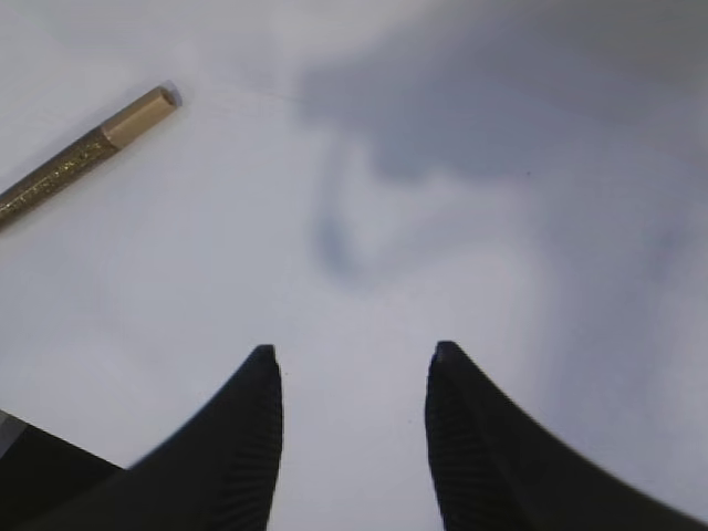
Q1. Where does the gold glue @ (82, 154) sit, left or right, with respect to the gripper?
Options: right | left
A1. left

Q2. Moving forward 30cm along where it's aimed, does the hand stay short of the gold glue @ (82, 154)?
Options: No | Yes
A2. No

